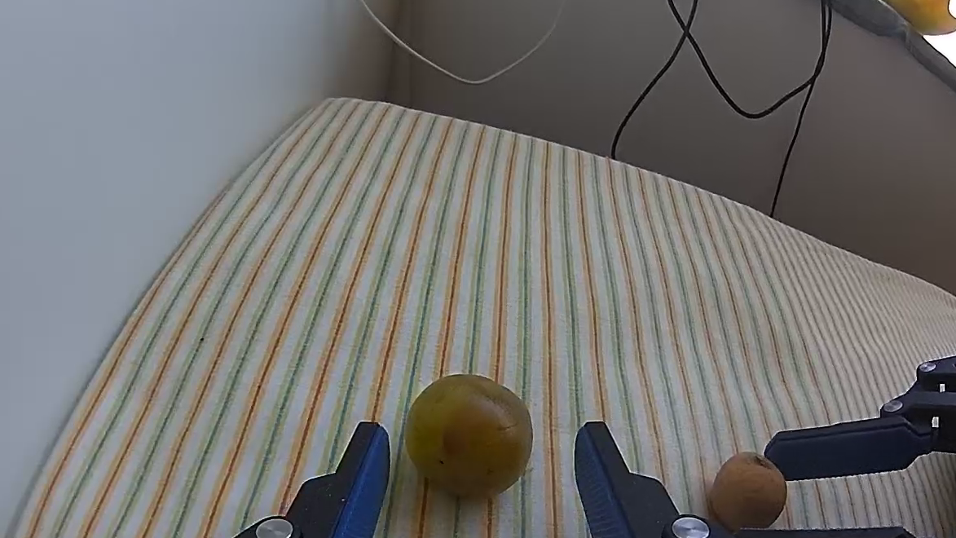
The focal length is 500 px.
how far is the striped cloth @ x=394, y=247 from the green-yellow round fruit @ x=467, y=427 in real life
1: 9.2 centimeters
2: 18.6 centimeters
1
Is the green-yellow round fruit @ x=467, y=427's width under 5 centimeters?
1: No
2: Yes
2
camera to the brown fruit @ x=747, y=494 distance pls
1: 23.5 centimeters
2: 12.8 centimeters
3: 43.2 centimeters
2
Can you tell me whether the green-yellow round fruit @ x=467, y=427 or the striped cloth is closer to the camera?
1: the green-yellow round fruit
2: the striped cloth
1
